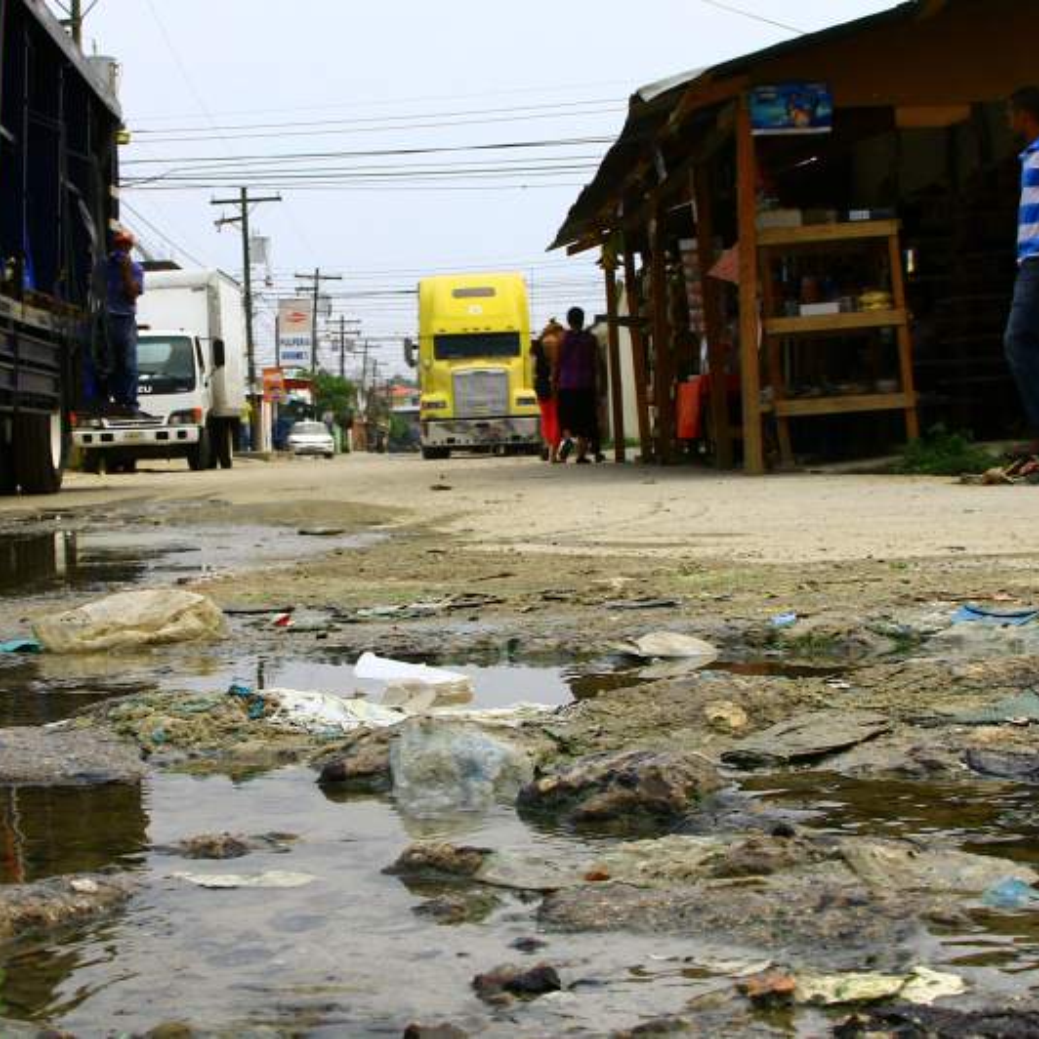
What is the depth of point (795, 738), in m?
3.21
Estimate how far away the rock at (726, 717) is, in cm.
343.9
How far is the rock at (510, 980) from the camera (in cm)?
188.3
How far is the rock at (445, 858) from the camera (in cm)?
241.0
